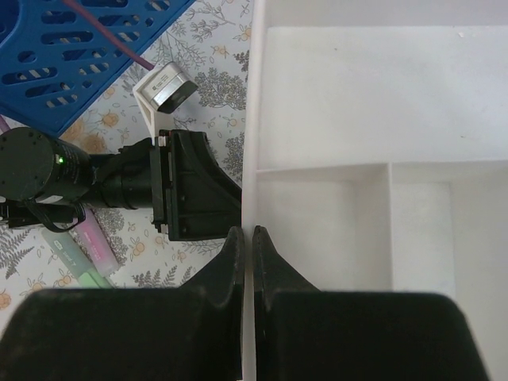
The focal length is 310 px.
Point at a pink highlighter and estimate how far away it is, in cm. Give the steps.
Pixel: (89, 230)
Endpoints: (86, 248), (105, 238)
Size in the image = √((105 − 86)² + (248 − 238)²) = 21 px
Real size ≈ 2.3 cm
Distance from the camera = focal length × real size ÷ size in the image = 310 × 2.3 ÷ 21 = 34.0 cm
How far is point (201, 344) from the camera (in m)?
0.04
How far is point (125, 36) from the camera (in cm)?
36.2
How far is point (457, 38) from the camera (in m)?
0.20
